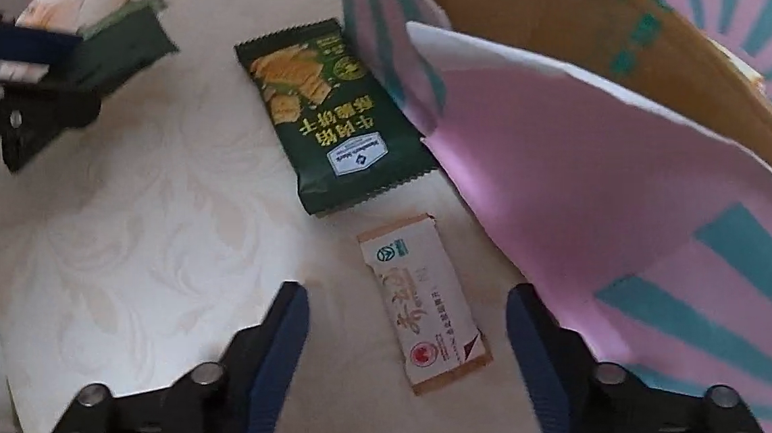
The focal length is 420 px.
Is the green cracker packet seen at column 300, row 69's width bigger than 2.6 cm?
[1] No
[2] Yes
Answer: [2] Yes
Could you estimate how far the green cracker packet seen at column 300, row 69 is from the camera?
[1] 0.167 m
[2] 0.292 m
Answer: [1] 0.167 m
